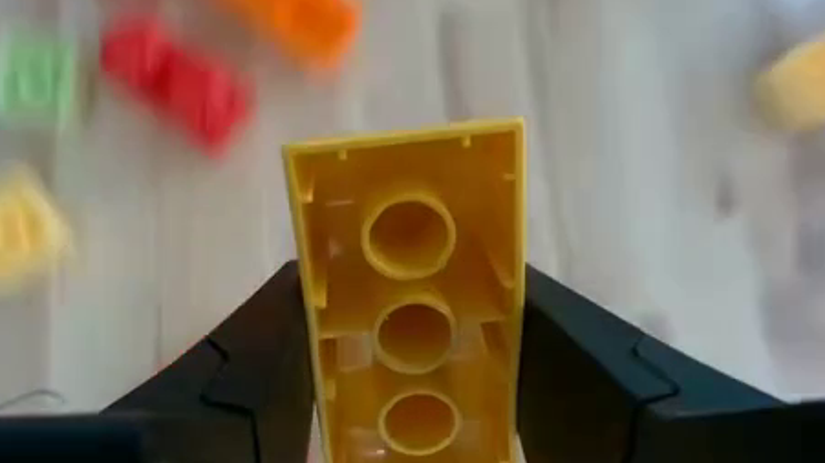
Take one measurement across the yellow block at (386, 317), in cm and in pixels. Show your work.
Actual size: about 3.1 cm
Endpoints: (310, 323), (521, 307)
Size in the image = sqrt((521 - 310)^2 + (323 - 307)^2) = 212 px
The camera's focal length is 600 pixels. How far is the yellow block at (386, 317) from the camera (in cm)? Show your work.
Depth = focal length * actual size / size in the image = 600 * 3.1 / 212 = 8.8 cm
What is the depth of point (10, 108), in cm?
24.2
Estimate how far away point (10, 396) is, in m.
0.239
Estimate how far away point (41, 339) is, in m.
0.244
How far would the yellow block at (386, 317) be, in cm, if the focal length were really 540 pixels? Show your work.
Depth = focal length * actual size / size in the image = 540 * 3.1 / 212 = 7.9 cm
